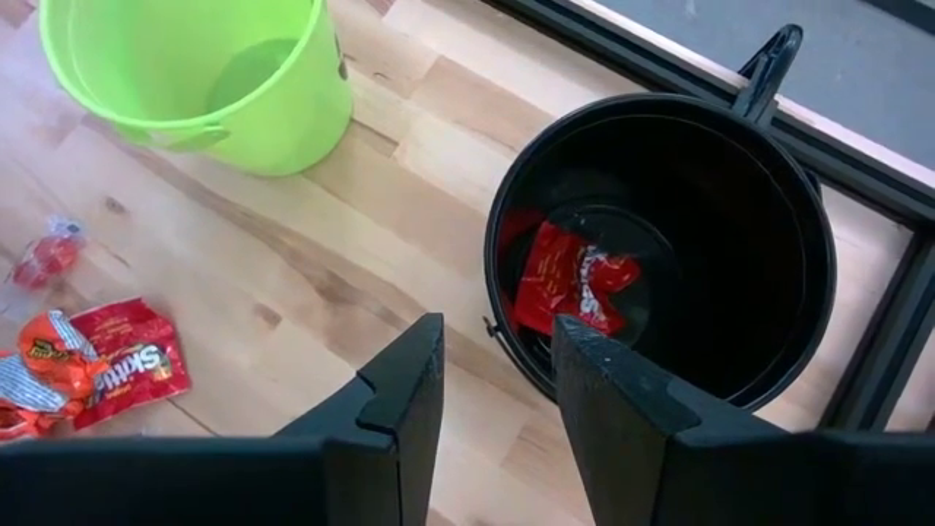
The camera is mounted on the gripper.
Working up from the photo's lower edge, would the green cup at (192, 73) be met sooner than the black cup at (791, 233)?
No

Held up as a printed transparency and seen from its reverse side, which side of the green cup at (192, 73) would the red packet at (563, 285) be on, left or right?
Left

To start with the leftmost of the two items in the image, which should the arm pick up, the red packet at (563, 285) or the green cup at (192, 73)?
The green cup

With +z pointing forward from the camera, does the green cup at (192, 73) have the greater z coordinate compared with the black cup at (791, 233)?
Yes

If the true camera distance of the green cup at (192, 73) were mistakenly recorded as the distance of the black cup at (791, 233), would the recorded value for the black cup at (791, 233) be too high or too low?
Too high

